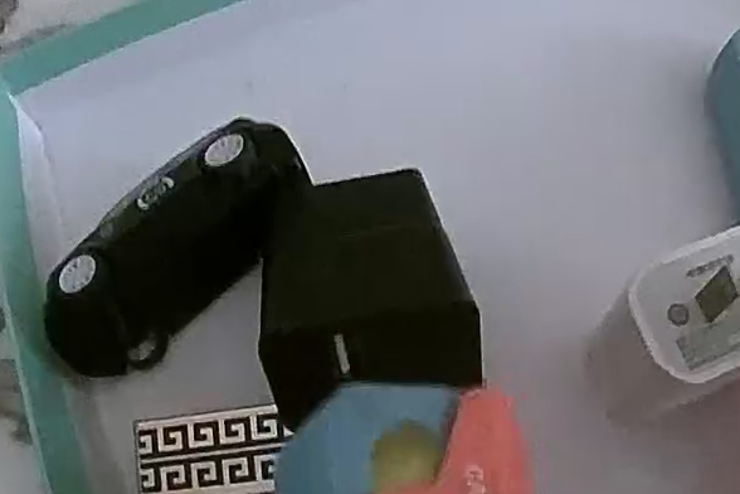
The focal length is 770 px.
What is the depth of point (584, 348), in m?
0.187
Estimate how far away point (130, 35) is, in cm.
20.0
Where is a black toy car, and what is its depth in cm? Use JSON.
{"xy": [188, 231], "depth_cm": 16.9}
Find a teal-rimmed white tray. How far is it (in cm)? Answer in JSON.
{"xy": [524, 43], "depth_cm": 21.6}
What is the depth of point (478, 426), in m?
0.114
